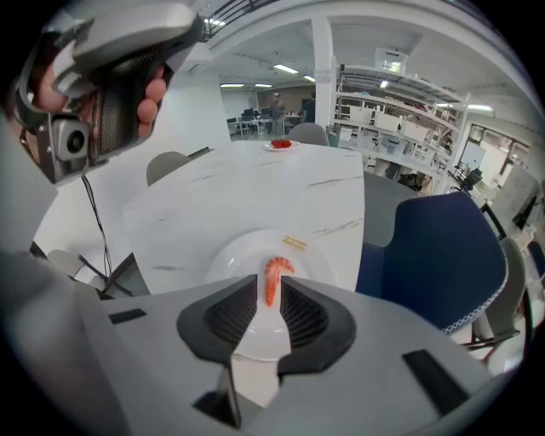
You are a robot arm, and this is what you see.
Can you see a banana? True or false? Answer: false
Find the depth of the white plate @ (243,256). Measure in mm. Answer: approx. 179 millimeters
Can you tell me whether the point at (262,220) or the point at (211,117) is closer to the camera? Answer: the point at (262,220)
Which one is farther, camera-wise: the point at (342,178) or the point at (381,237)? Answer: the point at (381,237)
